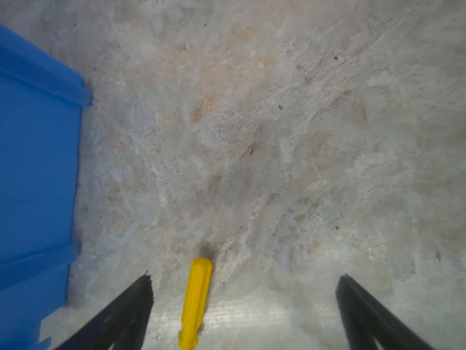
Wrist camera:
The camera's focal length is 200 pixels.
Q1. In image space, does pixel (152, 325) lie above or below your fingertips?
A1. below

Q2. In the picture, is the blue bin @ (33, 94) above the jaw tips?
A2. yes

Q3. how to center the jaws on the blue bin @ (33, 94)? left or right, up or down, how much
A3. 157 mm left; 72 mm up

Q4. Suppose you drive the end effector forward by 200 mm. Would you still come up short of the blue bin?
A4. no

